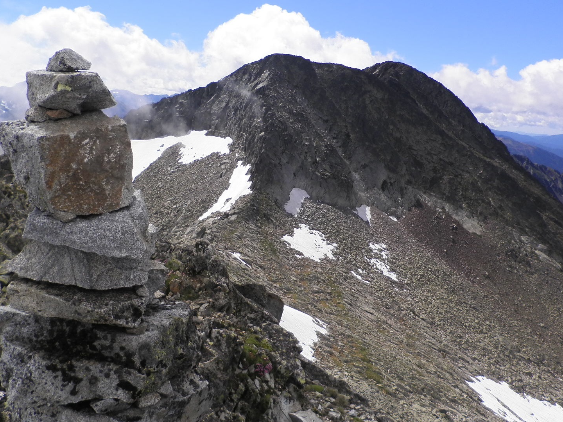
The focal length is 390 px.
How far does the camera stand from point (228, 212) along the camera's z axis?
36.7 m

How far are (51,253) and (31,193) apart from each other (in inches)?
48.1

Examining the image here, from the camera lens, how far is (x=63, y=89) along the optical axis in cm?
750

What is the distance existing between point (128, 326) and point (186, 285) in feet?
19.6

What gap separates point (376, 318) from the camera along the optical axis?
2881cm

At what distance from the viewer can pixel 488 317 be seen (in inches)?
1590

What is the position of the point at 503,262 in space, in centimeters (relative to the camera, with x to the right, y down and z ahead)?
(2982, 695, 5152)

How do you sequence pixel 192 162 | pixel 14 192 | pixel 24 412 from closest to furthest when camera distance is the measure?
pixel 24 412 < pixel 14 192 < pixel 192 162

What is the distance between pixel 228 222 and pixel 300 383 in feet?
74.1

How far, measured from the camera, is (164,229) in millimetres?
41091

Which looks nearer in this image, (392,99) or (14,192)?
(14,192)

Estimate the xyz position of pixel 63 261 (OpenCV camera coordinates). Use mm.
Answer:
(-4302, 1008, 7757)

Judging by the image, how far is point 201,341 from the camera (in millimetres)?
10059

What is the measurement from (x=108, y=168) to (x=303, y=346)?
42.8ft

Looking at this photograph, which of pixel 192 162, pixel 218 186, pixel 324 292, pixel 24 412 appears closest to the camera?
pixel 24 412

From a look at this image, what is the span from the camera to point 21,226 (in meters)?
18.5

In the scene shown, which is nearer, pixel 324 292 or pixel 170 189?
pixel 324 292

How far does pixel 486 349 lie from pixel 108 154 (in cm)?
3704

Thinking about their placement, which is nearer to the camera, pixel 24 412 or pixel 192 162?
pixel 24 412

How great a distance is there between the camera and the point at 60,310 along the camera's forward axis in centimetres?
758

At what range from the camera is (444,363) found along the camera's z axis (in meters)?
27.1

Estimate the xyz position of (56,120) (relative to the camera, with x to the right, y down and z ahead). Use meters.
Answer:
(-4.48, -1.79, 7.80)

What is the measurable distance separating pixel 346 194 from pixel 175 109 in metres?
45.2
